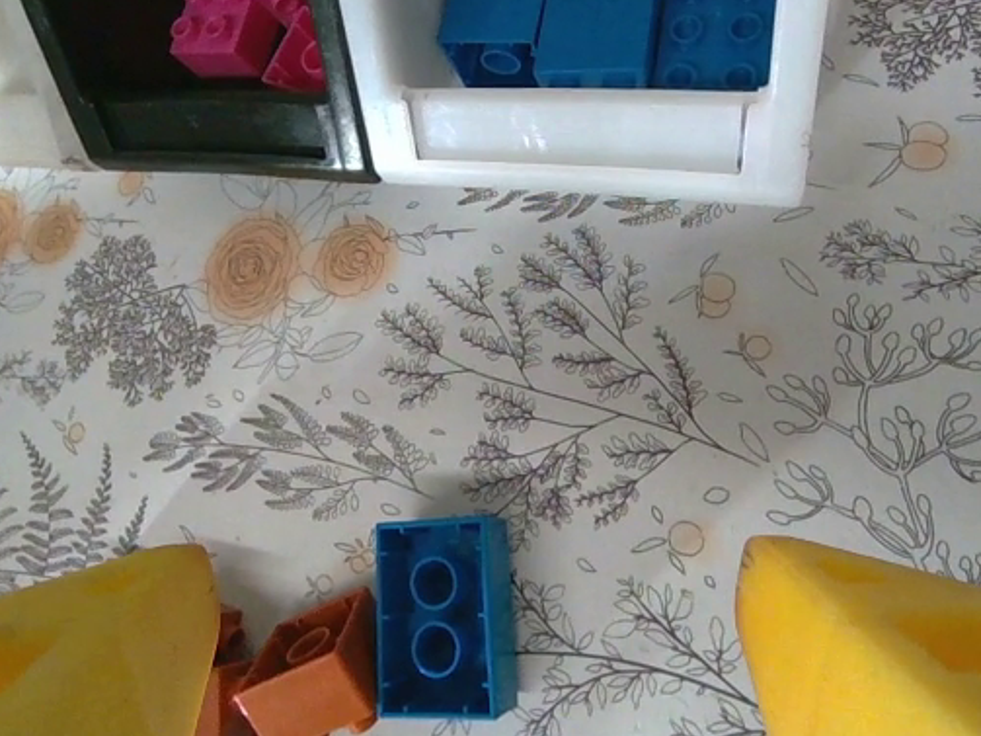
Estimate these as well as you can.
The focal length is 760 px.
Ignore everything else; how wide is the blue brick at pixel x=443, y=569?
3.5 cm
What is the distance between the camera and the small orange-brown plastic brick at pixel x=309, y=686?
18.9 cm
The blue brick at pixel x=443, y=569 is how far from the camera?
20.2 cm
